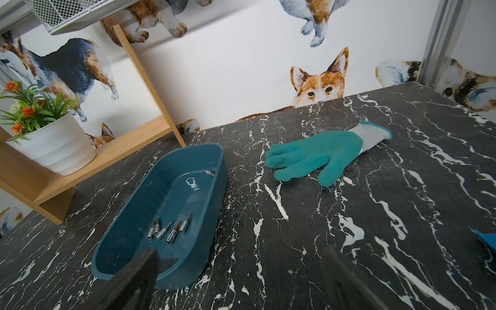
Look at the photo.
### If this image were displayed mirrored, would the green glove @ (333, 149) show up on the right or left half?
left

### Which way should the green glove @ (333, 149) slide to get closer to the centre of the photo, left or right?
left

